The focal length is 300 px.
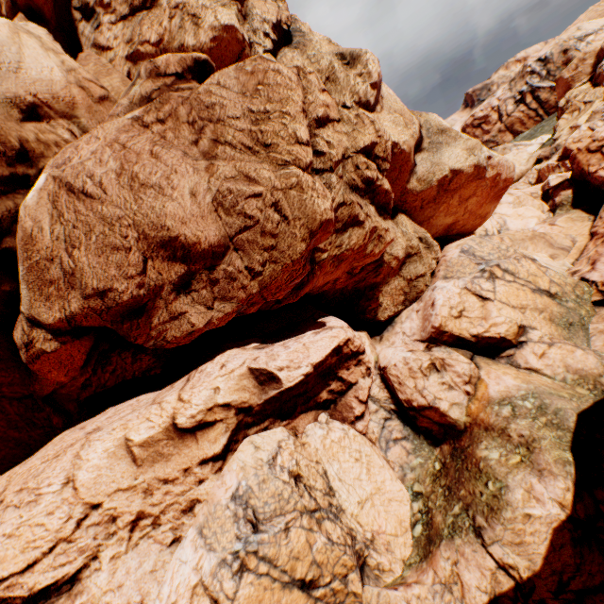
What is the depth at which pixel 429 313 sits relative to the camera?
1405cm

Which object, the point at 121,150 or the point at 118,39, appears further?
the point at 118,39

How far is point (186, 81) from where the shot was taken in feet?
38.0

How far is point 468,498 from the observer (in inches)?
417

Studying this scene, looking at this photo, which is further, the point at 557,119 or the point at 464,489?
the point at 557,119

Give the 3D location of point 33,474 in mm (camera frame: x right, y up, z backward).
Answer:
(-7633, -4897, -8586)

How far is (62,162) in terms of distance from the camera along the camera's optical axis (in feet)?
29.2

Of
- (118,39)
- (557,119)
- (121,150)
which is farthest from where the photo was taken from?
(557,119)

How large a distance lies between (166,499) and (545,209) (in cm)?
2890

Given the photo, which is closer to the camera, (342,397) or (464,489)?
(464,489)

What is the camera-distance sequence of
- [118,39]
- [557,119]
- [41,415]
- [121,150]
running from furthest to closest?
1. [557,119]
2. [118,39]
3. [41,415]
4. [121,150]

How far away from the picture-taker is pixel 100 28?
13180mm

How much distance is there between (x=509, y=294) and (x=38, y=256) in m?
17.4

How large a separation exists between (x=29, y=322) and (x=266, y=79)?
10.9m

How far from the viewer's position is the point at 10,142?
30.2 ft

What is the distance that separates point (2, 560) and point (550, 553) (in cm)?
1393

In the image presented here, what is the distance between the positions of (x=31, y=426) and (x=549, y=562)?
17549 millimetres

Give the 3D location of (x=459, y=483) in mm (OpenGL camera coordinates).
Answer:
(5858, -6772, -11258)

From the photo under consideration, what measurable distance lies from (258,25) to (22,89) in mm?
10249

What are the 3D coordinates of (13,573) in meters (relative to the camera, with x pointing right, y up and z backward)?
(-6.66, -6.27, -6.98)

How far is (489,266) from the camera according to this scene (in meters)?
14.2

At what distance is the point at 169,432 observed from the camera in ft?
30.2

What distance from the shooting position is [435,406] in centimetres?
1272
